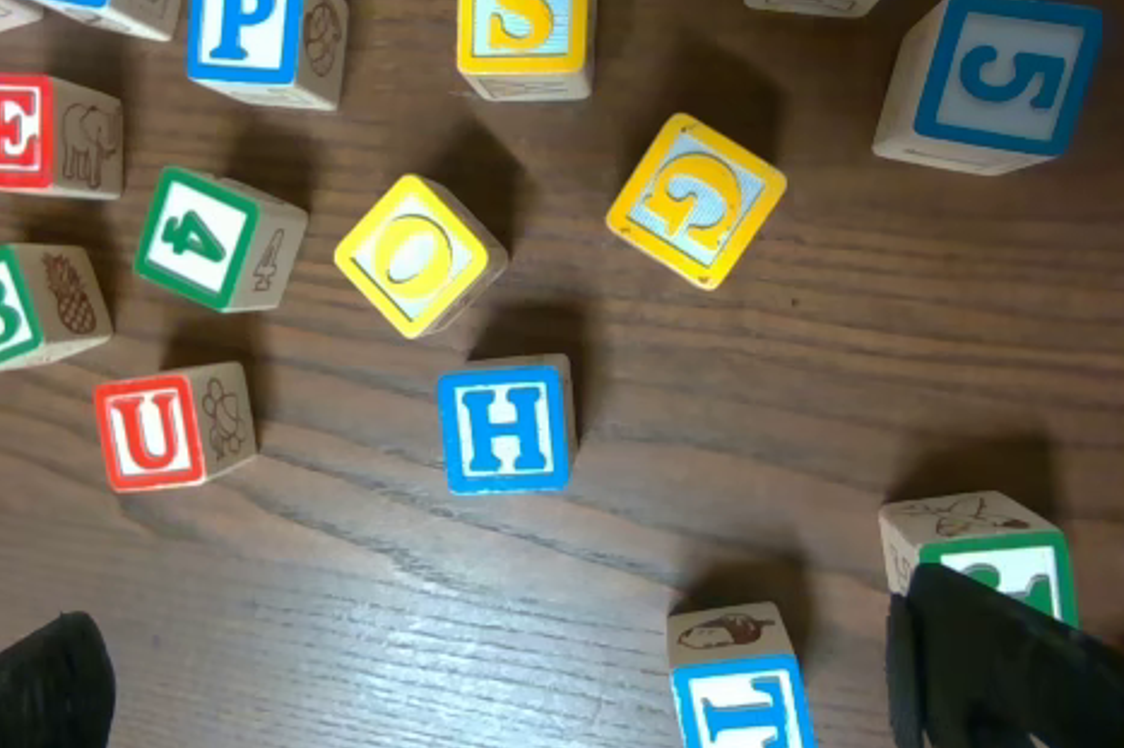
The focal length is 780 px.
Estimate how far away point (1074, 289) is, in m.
0.188
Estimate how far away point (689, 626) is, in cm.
20.8
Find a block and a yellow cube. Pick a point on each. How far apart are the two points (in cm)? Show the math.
Block: at (997, 54), depth ≈ 16.0 cm
Yellow cube: at (704, 191), depth ≈ 17.5 cm
Offset across the image ≈ 6.2 cm
Depth offset = 17.5 − 16.0 = 1.5 cm
Total distance = √(offset across the image² + depth offset²) = √(6.2² + 1.5²) = 6.4 cm
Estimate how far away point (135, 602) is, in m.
0.254
